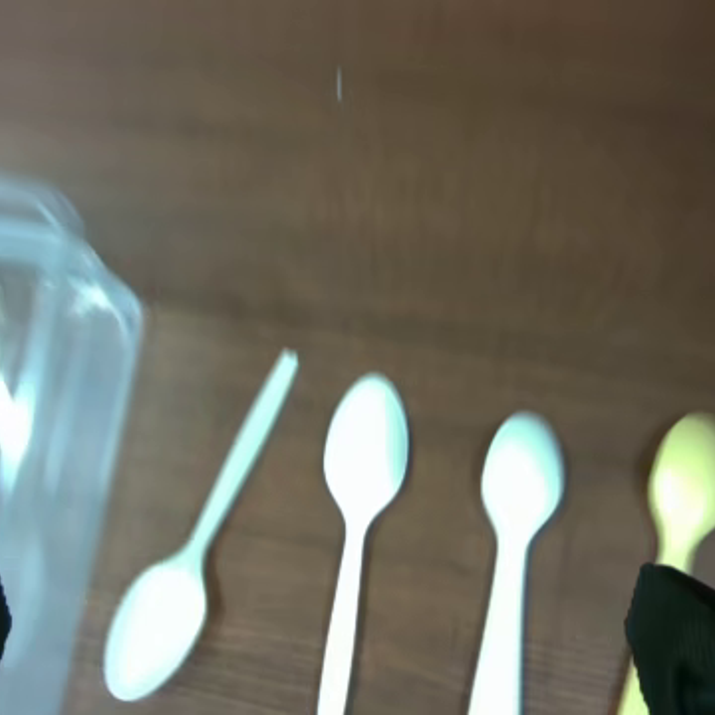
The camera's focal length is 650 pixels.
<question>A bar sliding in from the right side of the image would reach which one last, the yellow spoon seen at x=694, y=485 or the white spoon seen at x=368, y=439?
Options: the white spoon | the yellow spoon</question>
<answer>the white spoon</answer>
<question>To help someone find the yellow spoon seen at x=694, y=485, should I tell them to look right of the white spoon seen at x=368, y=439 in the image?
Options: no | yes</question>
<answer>yes</answer>
